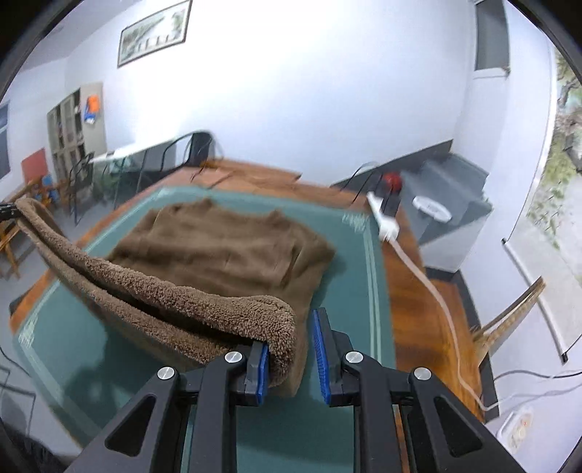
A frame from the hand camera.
Depth estimate for the spot at (127, 374), please. -> It's roughly 22 cm from the lens.
Depth estimate for the spot at (282, 121), please. -> It's roughly 176 cm from the lens.
Depth estimate for the spot at (267, 255), please. -> It's roughly 41 cm from the lens.
